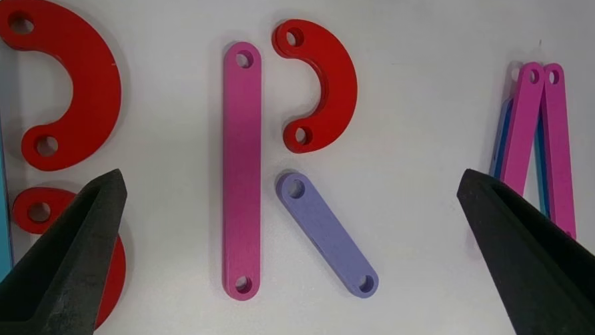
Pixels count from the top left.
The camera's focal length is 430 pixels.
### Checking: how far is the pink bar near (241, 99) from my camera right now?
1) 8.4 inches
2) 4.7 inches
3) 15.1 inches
1

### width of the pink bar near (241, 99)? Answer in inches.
0.7 inches.

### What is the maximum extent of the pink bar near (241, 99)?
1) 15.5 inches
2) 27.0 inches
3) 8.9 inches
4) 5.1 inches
4

